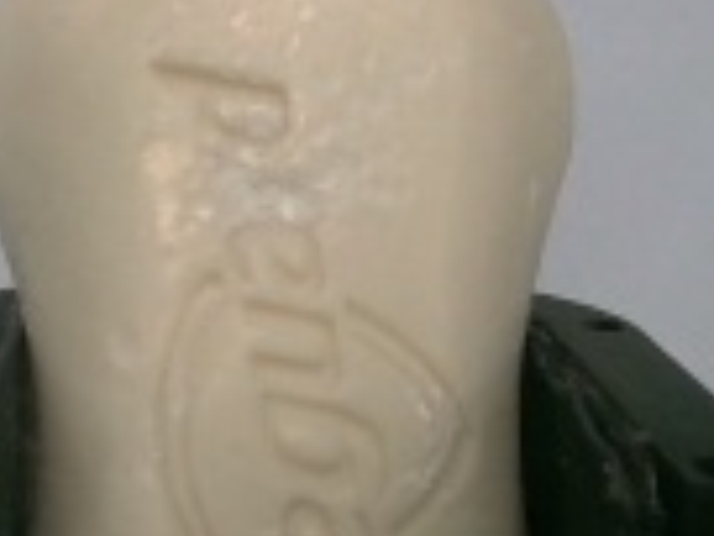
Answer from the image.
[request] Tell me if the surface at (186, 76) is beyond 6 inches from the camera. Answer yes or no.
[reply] no
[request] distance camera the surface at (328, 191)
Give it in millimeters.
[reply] 77
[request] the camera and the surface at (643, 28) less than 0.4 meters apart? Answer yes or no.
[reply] yes
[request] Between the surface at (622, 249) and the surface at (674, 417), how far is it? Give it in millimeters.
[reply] 122
